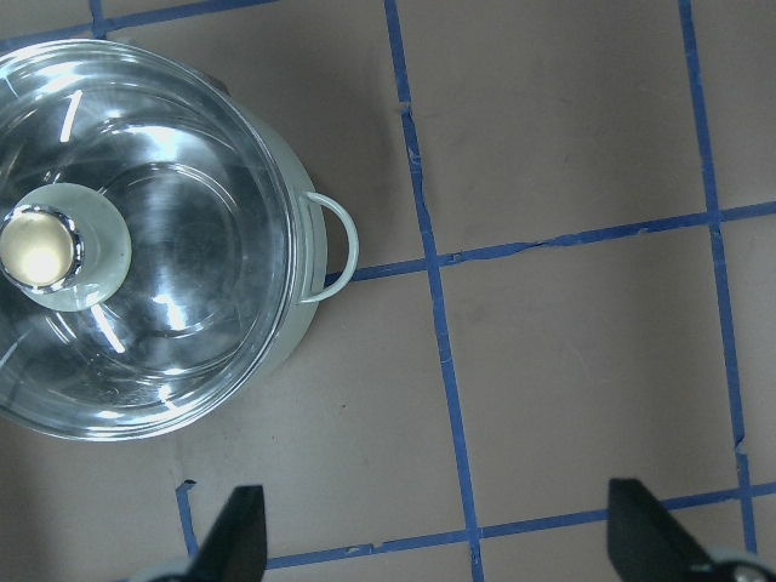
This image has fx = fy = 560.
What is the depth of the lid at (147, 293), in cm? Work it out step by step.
Physical size ≈ 23.6 cm
Edges: (147, 52), (147, 434)
Apparent size = 434 - 52 = 382 px
Depth = focal length * physical size / apparent size = 560 * 23.6 / 382 = 34.6 cm
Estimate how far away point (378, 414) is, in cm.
48.0
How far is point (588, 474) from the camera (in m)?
0.48
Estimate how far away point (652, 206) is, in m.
0.46
